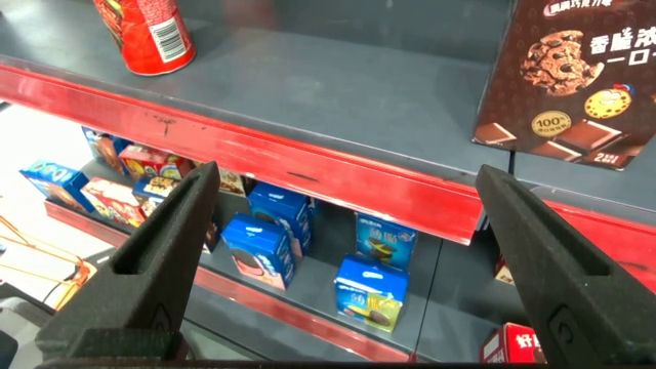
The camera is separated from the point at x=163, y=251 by 0.081 m.
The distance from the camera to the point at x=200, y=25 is 0.389 m.
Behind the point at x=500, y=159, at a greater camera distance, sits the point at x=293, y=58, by 0.104 m.
